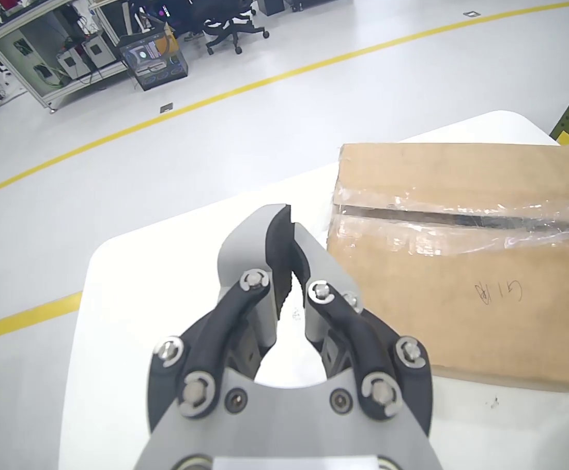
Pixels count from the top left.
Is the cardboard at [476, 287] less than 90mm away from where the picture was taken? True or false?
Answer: false
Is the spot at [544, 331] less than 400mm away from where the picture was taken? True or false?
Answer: true
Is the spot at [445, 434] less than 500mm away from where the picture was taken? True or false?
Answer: true
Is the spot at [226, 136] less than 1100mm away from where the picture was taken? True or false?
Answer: false
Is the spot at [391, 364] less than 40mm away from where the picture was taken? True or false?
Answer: false
